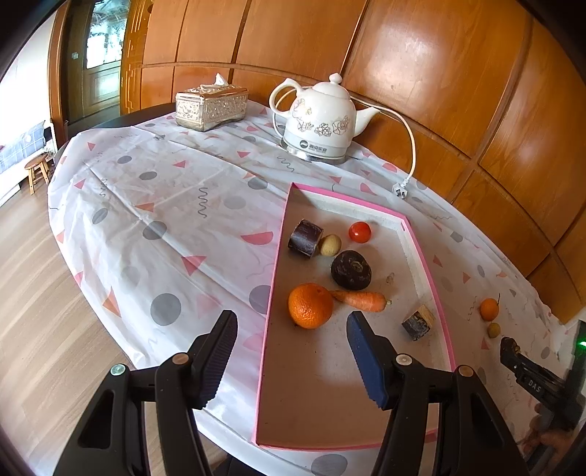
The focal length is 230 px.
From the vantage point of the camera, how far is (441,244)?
13.89 inches

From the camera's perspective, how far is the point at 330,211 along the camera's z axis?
0.314 metres

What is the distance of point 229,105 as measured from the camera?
0.454 metres

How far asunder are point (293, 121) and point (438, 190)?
382 mm

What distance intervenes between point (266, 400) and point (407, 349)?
0.486 feet

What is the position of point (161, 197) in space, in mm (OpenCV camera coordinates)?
(-175, -79, 261)

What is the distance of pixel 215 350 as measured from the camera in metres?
0.082

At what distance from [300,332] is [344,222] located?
176mm

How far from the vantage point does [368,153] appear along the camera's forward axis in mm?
489

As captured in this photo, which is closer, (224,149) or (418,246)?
(418,246)

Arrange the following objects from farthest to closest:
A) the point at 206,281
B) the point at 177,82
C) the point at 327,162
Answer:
the point at 177,82
the point at 327,162
the point at 206,281

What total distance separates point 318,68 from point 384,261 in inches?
20.38

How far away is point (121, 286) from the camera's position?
176 mm

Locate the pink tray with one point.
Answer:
[266, 319]

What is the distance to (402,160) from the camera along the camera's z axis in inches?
18.49

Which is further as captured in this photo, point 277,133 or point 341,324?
point 277,133

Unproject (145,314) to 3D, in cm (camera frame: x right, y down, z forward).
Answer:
(-13.0, 5.3, 16.5)

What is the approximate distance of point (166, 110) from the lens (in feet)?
1.720
